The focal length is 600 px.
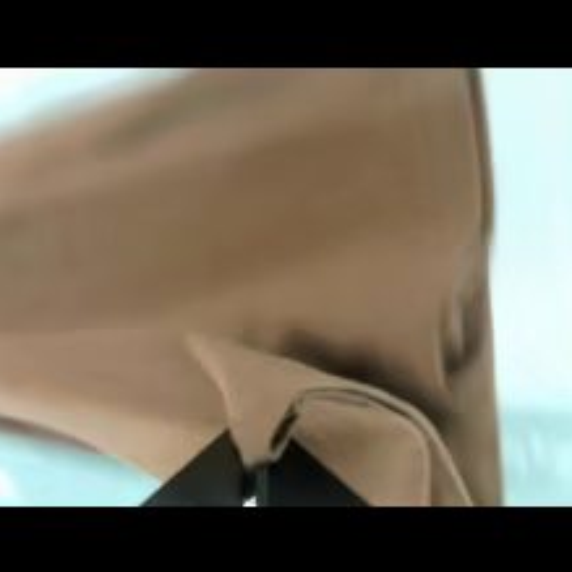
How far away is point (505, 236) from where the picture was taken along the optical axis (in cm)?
20.5

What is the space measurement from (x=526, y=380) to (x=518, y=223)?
5.5 cm

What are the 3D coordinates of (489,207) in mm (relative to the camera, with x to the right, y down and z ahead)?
(67, -26, 206)

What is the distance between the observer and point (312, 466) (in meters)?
0.153

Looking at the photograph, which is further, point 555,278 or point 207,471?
point 555,278

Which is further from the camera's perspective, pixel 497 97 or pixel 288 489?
pixel 497 97

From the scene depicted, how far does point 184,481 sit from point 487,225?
13.2 cm

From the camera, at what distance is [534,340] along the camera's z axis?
0.210m

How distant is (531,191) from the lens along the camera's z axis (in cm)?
19.8

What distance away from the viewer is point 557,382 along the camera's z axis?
21.0 cm

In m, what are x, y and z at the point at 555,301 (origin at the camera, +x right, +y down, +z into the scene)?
(0.088, 0.005, 0.203)

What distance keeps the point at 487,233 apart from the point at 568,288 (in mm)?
31

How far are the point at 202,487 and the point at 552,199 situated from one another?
13.9 cm

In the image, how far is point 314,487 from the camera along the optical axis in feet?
0.456

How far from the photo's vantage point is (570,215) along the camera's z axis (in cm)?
19.3

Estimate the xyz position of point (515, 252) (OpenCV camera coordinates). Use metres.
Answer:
(0.076, -0.011, 0.205)

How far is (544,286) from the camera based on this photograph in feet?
0.666

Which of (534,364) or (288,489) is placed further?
(534,364)

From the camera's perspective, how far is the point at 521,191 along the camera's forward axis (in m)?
0.199
